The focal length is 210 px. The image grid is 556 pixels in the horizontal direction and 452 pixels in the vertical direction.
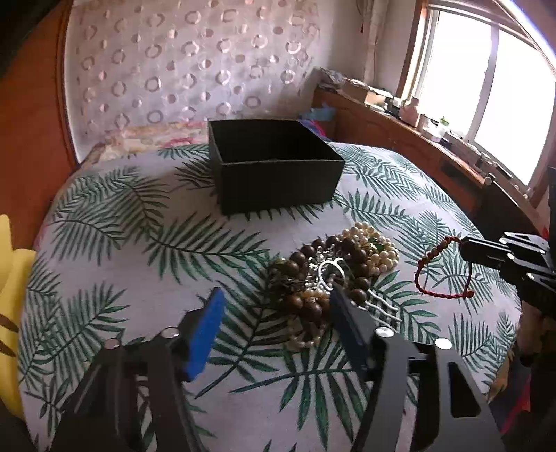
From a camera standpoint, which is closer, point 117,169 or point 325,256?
point 325,256

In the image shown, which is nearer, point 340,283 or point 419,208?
point 340,283

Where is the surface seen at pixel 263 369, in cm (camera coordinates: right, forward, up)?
(-0.9, 11.7, -8.4)

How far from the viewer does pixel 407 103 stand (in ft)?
4.043

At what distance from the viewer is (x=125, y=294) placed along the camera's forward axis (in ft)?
0.429

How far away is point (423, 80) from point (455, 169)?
3.859 ft

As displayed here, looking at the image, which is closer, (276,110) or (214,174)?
(214,174)

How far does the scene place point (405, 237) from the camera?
22.6 cm

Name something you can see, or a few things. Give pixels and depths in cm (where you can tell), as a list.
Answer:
- black open box (274, 167): 18.2 cm
- red braided beaded bracelet (441, 267)
- palm-leaf bedspread (138, 243): 16.5 cm
- cluttered wooden headboard shelf (417, 118): 120.7 cm

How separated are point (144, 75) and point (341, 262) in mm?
2094

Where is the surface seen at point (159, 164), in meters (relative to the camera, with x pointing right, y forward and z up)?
(-0.168, 0.258, 0.102)

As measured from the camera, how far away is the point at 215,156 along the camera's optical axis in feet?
0.641

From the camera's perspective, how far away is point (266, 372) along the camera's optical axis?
0.115 meters

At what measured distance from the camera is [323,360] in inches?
4.93

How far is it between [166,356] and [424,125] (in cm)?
180.5

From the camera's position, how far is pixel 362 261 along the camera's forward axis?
0.563 feet

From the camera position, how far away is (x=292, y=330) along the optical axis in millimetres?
137

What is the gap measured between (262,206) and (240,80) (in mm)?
1995
